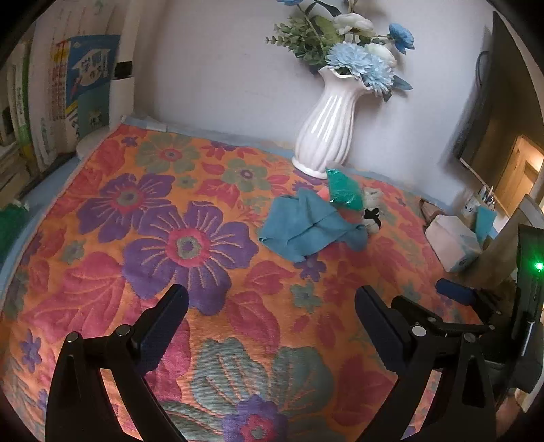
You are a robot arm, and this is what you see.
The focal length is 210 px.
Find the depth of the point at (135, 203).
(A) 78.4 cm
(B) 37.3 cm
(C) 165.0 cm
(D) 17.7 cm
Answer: D
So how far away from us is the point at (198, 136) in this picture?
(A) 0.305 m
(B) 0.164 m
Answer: A
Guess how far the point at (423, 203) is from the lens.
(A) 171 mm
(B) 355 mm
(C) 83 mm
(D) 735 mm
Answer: B
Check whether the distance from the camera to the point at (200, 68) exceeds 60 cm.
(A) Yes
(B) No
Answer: B
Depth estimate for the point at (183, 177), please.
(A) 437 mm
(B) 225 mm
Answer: B
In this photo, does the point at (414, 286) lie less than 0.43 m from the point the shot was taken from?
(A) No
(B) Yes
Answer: B
